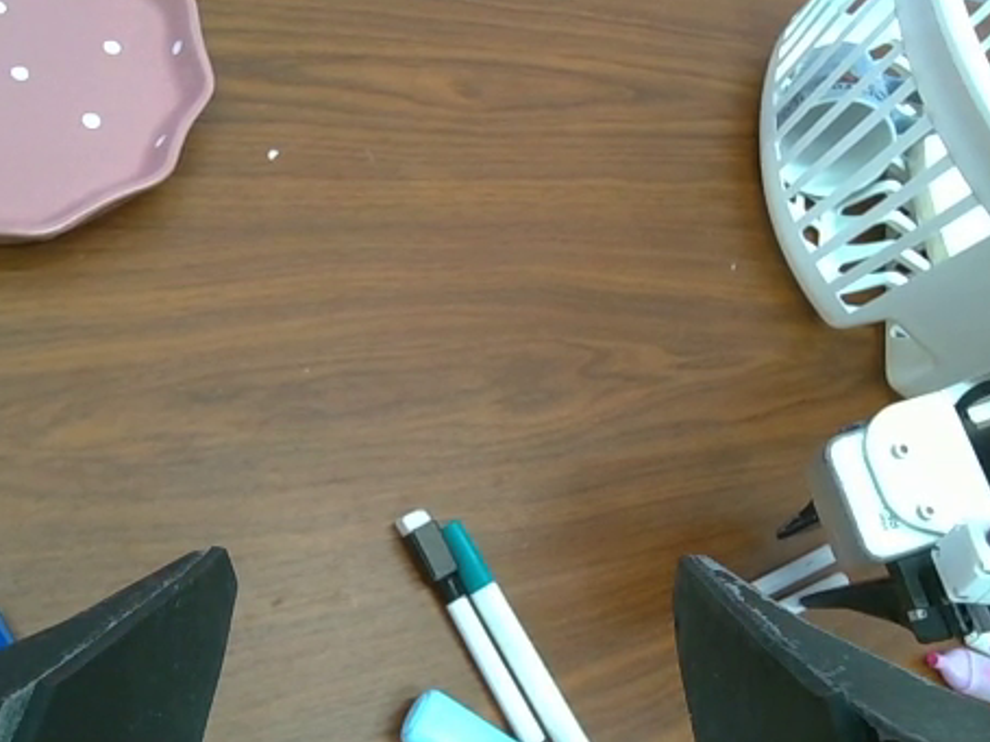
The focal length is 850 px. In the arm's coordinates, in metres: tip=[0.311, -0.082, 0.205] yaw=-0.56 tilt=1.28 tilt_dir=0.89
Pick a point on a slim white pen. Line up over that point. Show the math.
Slim white pen: pixel (418, 527)
Going straight down, the gripper lands at: (264, 690)
Error right in the picture ≈ 0.053 m
Error up in the picture ≈ 0.065 m
Picture right, in the arm's axes = (cos(yaw), sin(yaw)) = (cos(-0.56), sin(-0.56)) = (0.847, -0.531)
Picture up, in the arm's axes = (-sin(yaw), cos(yaw)) = (0.531, 0.847)
Move = error right · picture right + error up · picture up = 0.053 · (0.847, -0.531) + 0.065 · (0.531, 0.847) = (0.079, 0.027) m
Goal = tip + move = (0.311, -0.082) + (0.079, 0.027) = (0.390, -0.055) m
Length of the move = √(0.079² + 0.027²) = 0.083 m
Lined up before the move (within 0.02 m)? 0.083 ≥ 0.02, so no
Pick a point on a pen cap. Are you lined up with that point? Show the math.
Pen cap: pixel (475, 575)
Going straight down, the gripper lands at: (264, 690)
Error right in the picture ≈ 0.079 m
Error up in the picture ≈ 0.049 m
Picture right, in the arm's axes = (cos(yaw), sin(yaw)) = (cos(-0.56), sin(-0.56)) = (0.847, -0.531)
Picture up, in the arm's axes = (-sin(yaw), cos(yaw)) = (0.531, 0.847)
Move = error right · picture right + error up · picture up = 0.079 · (0.847, -0.531) + 0.049 · (0.531, 0.847) = (0.093, 0.000) m
Goal = tip + move = (0.311, -0.082) + (0.093, 0.000) = (0.404, -0.082) m
Length of the move = √(0.093² + 0.000²) = 0.093 m
Lined up (within 0.02 m)? 0.093 ≥ 0.02, so no
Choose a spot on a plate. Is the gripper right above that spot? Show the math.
Plate: pixel (1, 70)
Going straight down, the gripper lands at: (264, 690)
Error right in the picture ≈ -0.134 m
Error up in the picture ≈ 0.231 m
Picture right, in the arm's axes = (cos(yaw), sin(yaw)) = (cos(-0.56), sin(-0.56)) = (0.847, -0.531)
Picture up, in the arm's axes = (-sin(yaw), cos(yaw)) = (0.531, 0.847)
Move = error right · picture right + error up · picture up = -0.134 · (0.847, -0.531) + 0.231 · (0.531, 0.847) = (0.009, 0.267) m
Goal = tip + move = (0.311, -0.082) + (0.009, 0.267) = (0.320, 0.185) m
Length of the move = √(0.009² + 0.267²) = 0.267 m
Lined up (within 0.02 m)? 0.267 ≥ 0.02, so no
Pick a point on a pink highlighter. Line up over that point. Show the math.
Pink highlighter: pixel (978, 675)
Going straight down, the gripper lands at: (264, 690)
Error right in the picture ≈ 0.371 m
Error up in the picture ≈ 0.024 m
Picture right, in the arm's axes = (cos(yaw), sin(yaw)) = (cos(-0.56), sin(-0.56)) = (0.847, -0.531)
Picture up, in the arm's axes = (-sin(yaw), cos(yaw)) = (0.531, 0.847)
Move = error right · picture right + error up · picture up = 0.371 · (0.847, -0.531) + 0.024 · (0.531, 0.847) = (0.327, -0.177) m
Goal = tip + move = (0.311, -0.082) + (0.327, -0.177) = (0.638, -0.259) m
Length of the move = √(0.327² + (-0.177)²) = 0.372 m
Lined up before the move (within 0.02 m)? 0.372 ≥ 0.02, so no
